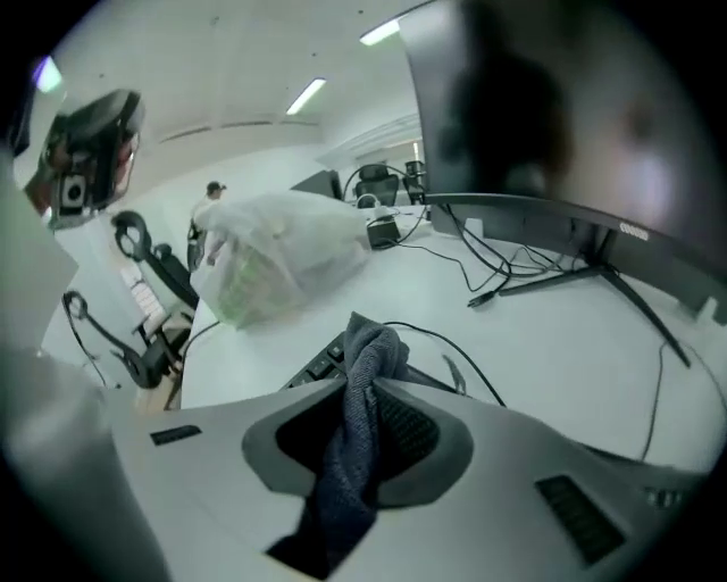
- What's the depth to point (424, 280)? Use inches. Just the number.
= 10.4
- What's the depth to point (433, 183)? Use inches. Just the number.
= 9.5
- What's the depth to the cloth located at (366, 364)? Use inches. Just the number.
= 4.0
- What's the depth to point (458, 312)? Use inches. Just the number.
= 7.5
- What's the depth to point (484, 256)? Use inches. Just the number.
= 11.3
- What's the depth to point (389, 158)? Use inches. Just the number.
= 122.5
